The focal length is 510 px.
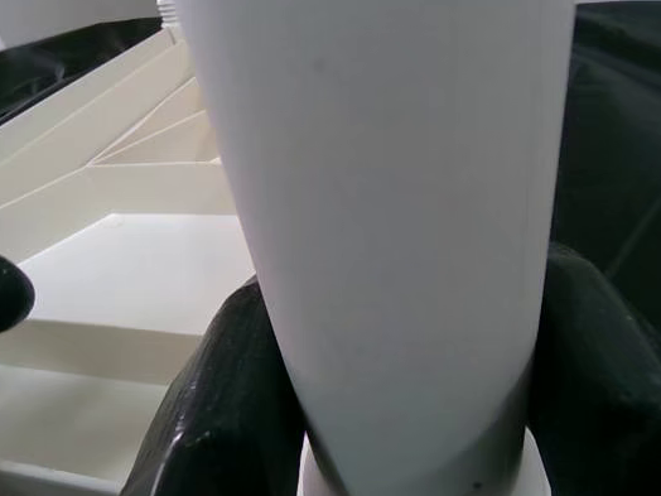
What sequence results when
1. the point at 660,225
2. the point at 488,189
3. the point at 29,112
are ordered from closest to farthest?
1. the point at 488,189
2. the point at 660,225
3. the point at 29,112

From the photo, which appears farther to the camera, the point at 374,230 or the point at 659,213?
the point at 659,213

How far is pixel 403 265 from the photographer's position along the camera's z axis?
5.3cm

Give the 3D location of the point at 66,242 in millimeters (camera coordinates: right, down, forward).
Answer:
(-149, -3, 297)

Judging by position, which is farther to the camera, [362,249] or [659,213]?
[659,213]

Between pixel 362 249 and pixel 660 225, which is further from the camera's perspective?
pixel 660 225

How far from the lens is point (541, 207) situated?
56 mm

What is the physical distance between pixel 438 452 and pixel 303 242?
32 mm

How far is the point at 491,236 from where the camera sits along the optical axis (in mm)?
53

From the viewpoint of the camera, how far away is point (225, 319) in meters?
0.069

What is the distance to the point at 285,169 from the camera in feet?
0.174

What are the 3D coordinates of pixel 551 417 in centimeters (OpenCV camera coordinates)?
(2.7, 2.1, 6.3)

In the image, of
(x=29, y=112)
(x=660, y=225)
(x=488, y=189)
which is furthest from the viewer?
(x=29, y=112)

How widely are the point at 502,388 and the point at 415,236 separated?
0.97 inches

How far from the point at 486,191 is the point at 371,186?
0.012 metres

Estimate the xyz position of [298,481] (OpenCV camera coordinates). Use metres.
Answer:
(-0.004, 0.031, 0.070)

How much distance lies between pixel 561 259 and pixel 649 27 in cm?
47.8

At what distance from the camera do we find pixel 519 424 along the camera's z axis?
69 mm

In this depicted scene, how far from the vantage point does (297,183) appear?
0.173 feet

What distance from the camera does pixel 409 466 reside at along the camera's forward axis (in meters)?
0.066

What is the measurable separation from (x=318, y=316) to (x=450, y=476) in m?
0.029

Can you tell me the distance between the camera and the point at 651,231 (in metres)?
0.240
